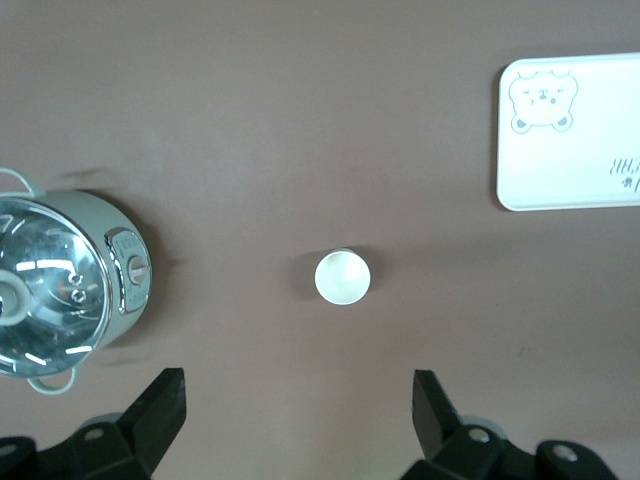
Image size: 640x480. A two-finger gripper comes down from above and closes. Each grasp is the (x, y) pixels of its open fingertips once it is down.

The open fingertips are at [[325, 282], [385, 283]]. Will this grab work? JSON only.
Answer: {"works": false, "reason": "finger_hits_object"}

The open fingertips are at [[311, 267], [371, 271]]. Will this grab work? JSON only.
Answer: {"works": true}

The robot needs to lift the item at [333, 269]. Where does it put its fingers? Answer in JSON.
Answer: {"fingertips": [[311, 276], [371, 267]]}

